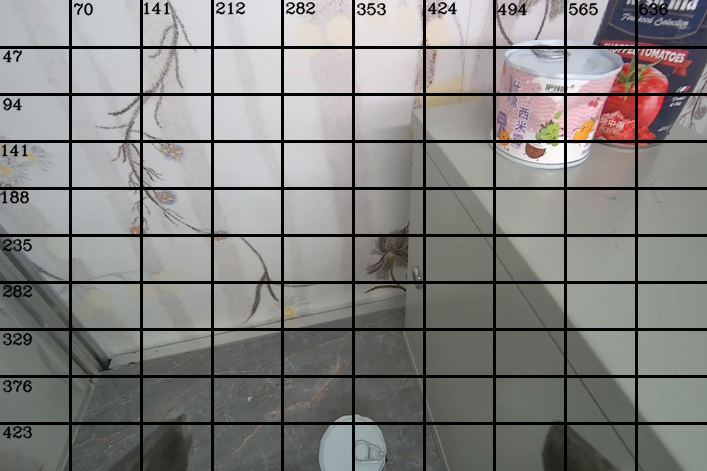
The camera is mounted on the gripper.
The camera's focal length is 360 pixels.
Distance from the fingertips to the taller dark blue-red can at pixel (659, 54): 292mm.
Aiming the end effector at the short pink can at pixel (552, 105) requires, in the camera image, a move up.
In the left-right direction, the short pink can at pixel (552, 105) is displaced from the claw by 125mm right.
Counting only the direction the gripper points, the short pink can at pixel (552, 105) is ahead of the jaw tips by 178mm.
